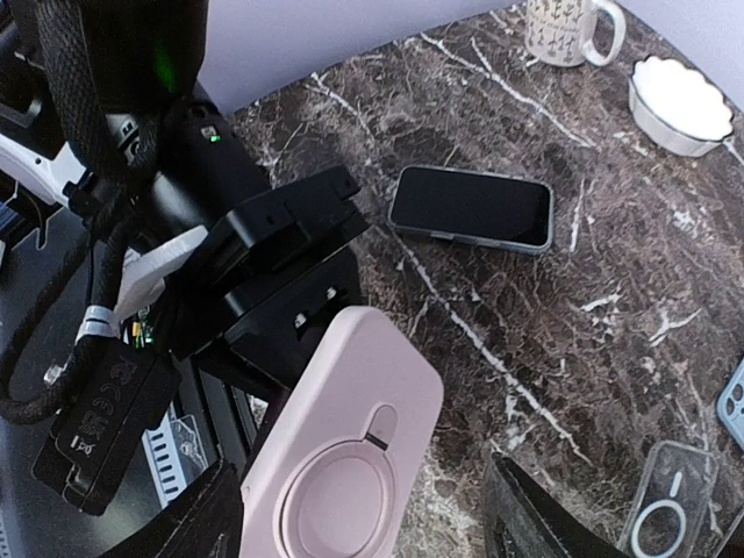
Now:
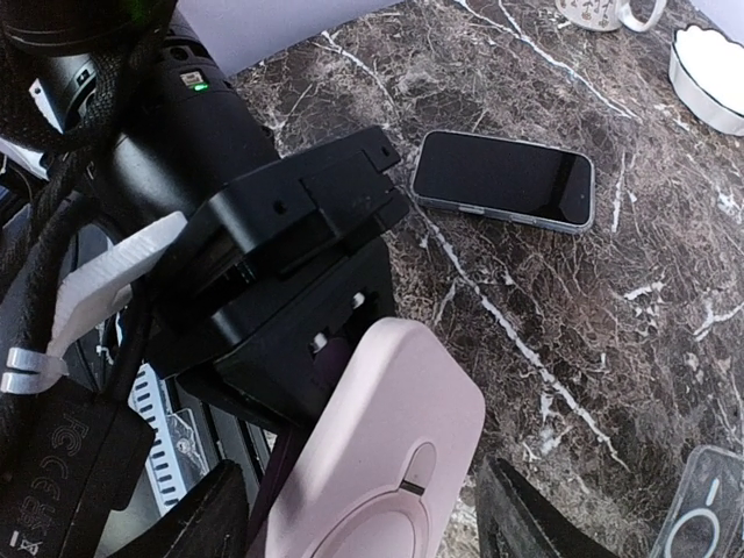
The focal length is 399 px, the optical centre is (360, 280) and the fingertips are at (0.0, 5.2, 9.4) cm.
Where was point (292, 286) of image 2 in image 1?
[281, 279]
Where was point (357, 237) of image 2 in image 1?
[329, 246]
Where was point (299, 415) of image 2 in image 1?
[286, 378]
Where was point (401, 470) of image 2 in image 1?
[365, 424]
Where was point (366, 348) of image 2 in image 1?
[335, 325]
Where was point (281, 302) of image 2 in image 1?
[273, 289]
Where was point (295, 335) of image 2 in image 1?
[283, 313]
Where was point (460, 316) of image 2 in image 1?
[432, 329]
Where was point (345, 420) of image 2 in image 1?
[318, 376]
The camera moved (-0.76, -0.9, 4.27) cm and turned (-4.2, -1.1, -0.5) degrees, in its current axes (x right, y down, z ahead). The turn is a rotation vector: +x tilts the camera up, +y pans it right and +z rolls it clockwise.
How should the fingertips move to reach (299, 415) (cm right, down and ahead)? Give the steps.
Match in image 1: (286, 378)
Lens distortion: small
Corrected for the turn = (286, 378) rotated by (4.2, 1.1, 0.5) degrees = (294, 347)
Shift in y = 347 − 415 = -68 px
Pixels from centre = 347 − 280 = 67 px
Depth = (focal length × move down − pixels from centre × move ahead) / shift = (399 × (-0.9) − 67 × 4.27) / (-68) = (-359.1 − 286.09) / (-68) = -645.19 / (-68) = 9.5 cm
Right of the camera ≈ -1.5 cm
Down from the camera ≈ 3.4 cm
From the fingertips = (right, down, depth) − fingertips = (-1.5, 3.4, 9.5) − (0.0, 5.2, 9.4) = (-1.5, -1.8, 0.1) cm
Between the fingers? maybe
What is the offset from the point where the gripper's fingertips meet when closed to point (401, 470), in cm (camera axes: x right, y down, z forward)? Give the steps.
Match in image 1: (365, 424)
Lens distortion: too large to triangulate
Depth ≈ 10.6 cm
Right of the camera ≈ 1.2 cm
Down from the camera ≈ 5.5 cm
From the fingertips = (right, down, depth) − fingertips = (1.2, 5.5, 10.6) − (0.0, 5.2, 9.4) = (1.2, 0.3, 1.2) cm
Between the fingers? maybe
